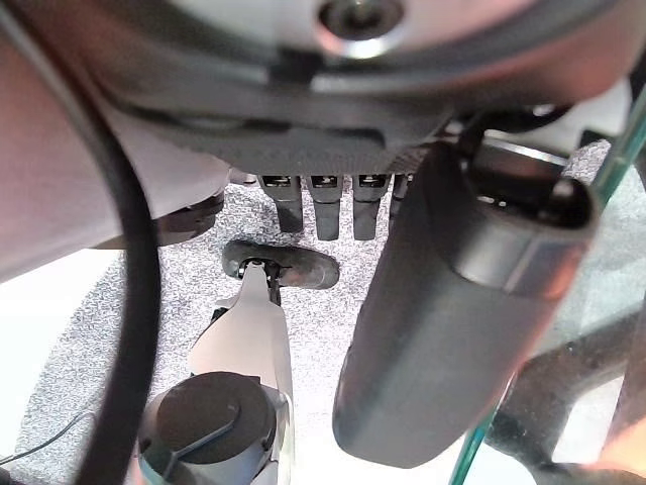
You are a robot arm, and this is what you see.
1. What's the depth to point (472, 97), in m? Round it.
Around 0.05 m.
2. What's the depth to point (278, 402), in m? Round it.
Around 0.25 m.
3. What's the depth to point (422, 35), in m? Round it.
Around 0.04 m.
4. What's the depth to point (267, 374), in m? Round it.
Around 0.31 m.
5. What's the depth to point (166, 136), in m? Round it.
Around 0.07 m.
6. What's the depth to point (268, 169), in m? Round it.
Around 0.09 m.
